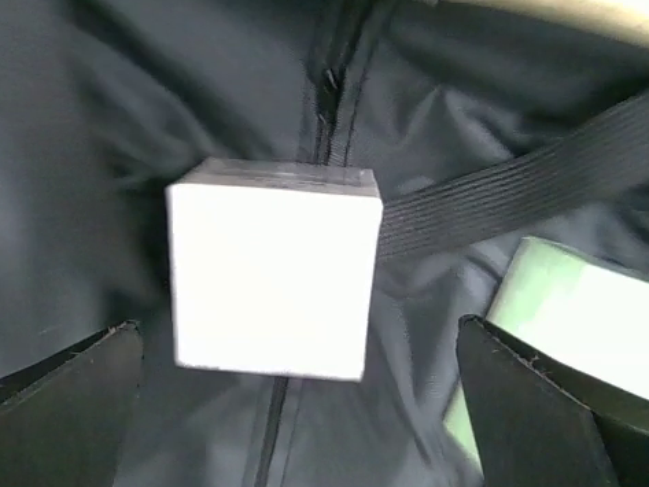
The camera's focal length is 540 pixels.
farther object (the point at <309, 148> | the white box at <276, 270>): the point at <309, 148>
less depth (the pale green box at <604, 324> vs the point at <560, 77>): the point at <560, 77>
sensor-to-point at <56, 345> distance: 193 mm
Euclidean distance the pale green box at <604, 324> to the point at <560, 77>: 89 mm
d(the point at <309, 148>, the point at <482, 185>): 63 mm
